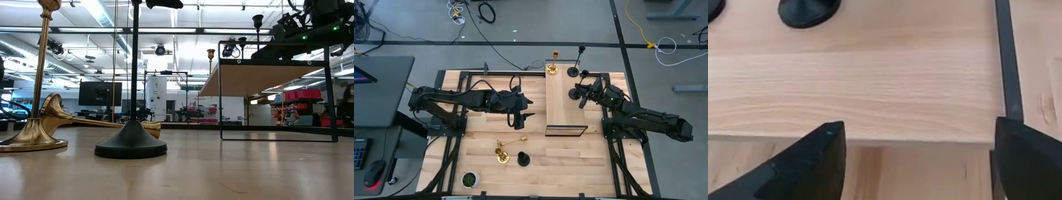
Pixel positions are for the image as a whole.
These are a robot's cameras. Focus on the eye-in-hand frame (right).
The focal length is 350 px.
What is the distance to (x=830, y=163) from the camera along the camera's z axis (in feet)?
0.283

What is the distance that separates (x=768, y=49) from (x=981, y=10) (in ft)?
0.698

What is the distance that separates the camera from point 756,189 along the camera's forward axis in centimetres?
6.5

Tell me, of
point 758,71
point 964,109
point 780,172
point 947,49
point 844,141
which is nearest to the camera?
point 780,172

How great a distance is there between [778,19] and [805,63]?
78mm

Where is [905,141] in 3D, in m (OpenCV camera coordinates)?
(0.016, 0.031, 0.272)

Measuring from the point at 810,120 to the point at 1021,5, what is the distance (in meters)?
0.383

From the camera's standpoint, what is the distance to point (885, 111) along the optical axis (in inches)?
11.30

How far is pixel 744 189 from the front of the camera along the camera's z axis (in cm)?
6.5

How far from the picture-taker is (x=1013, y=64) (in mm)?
250

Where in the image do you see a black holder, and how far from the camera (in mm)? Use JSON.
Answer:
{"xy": [808, 3], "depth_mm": 357}

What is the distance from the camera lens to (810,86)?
12.46 inches

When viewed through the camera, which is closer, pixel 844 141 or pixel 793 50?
pixel 844 141

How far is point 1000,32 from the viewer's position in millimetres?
269

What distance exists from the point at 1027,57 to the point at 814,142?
437 millimetres

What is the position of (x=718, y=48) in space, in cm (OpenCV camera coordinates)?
(-17.5, -5.4, 36.8)

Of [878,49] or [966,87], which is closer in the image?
[966,87]

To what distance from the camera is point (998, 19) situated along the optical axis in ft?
0.906
